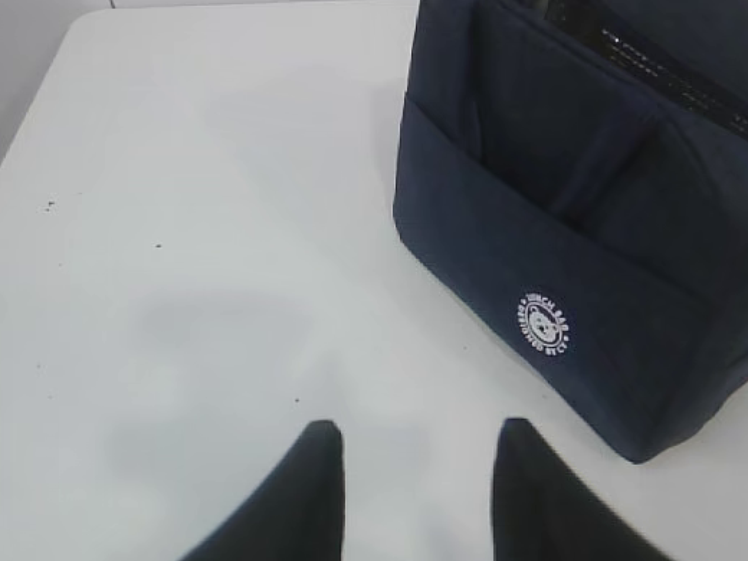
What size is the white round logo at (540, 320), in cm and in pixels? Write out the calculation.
Real size ≈ 3.5 cm
Edges: (525, 295), (560, 353)
Size in pixels = √((560 - 525)² + (353 - 295)²) = 68 px
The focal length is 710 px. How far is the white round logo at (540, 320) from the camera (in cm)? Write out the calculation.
Distance = focal length · real size / size in pixels = 710 · 3.5 / 68 = 36.5 cm
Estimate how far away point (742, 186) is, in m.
0.261
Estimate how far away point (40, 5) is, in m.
0.666
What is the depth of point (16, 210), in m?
0.497
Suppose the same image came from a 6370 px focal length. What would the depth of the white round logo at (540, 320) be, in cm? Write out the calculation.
Distance = focal length · real size / size in pixels = 6370 · 3.5 / 68 = 327.9 cm
